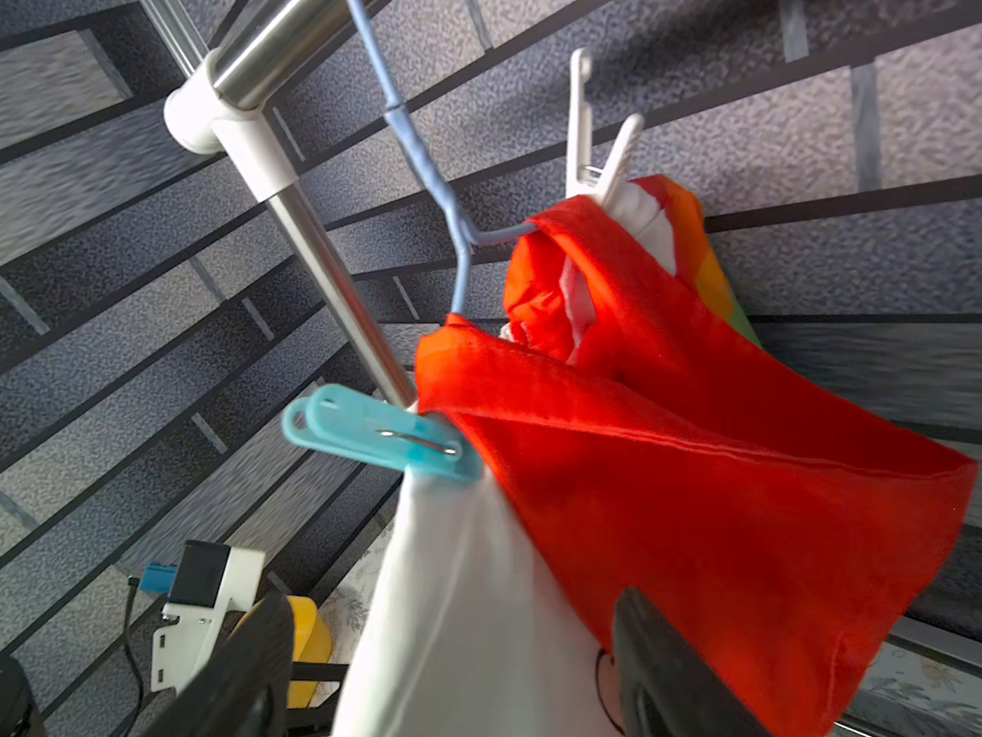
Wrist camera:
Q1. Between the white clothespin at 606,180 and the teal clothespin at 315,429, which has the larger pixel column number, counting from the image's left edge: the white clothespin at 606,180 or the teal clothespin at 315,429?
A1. the white clothespin

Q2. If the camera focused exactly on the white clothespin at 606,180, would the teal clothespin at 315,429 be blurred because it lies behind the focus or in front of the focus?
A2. in front of the focus

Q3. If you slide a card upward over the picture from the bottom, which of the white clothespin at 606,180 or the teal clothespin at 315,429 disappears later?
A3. the white clothespin

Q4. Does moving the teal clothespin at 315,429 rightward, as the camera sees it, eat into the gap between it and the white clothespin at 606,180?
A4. yes

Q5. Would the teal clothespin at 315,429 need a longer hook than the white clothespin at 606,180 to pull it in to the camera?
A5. no

